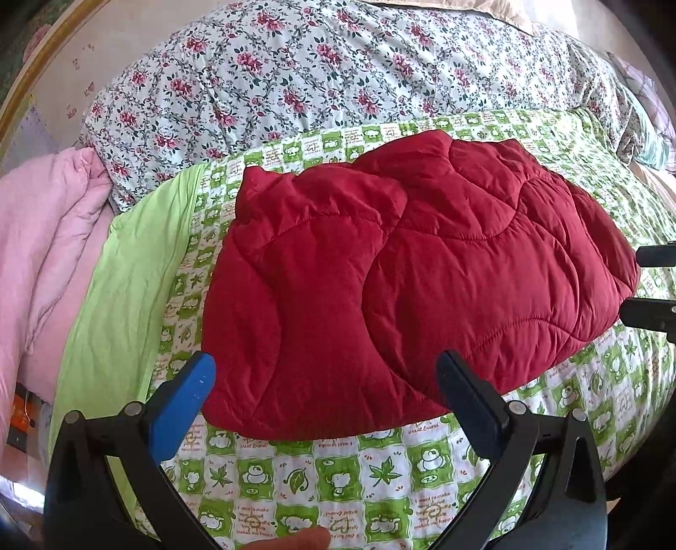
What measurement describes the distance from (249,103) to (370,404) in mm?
526

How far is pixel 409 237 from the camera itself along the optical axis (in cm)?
20.3

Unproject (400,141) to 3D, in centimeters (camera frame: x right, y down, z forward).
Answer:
(9.5, -17.1, 28.9)

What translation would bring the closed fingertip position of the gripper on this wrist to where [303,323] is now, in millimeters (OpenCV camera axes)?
(-15, -1, 54)

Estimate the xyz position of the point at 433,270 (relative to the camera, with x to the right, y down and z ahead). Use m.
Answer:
(0.078, -0.004, 0.179)

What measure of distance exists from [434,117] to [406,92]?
85 mm

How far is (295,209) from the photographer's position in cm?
25.9

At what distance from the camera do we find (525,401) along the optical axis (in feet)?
0.573

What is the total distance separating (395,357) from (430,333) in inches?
1.14

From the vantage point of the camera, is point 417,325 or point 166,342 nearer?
point 417,325

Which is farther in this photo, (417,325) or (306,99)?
(306,99)

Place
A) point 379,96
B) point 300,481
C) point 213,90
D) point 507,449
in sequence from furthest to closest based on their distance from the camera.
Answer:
point 379,96, point 213,90, point 300,481, point 507,449

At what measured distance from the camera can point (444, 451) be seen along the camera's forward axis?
171 mm

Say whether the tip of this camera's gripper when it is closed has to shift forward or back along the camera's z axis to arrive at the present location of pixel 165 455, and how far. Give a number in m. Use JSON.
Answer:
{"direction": "back", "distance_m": 0.074}

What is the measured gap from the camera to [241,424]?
173 mm

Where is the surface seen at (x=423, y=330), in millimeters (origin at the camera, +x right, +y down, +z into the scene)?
(67, 36, 165)

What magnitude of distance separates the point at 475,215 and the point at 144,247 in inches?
23.00

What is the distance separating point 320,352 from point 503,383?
14.5 centimetres

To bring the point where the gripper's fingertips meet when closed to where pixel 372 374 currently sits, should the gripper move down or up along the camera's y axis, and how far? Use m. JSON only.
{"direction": "down", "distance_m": 0.030}

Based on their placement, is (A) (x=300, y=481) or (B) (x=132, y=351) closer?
(A) (x=300, y=481)

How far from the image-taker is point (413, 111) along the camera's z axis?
45.9cm

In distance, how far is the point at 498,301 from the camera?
0.516 feet

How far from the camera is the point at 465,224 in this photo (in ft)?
0.632

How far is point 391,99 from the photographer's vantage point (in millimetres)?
435

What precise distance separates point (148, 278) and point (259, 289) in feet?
1.108

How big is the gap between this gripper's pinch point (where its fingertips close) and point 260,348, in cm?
7.4

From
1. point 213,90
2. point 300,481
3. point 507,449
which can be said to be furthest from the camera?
point 213,90
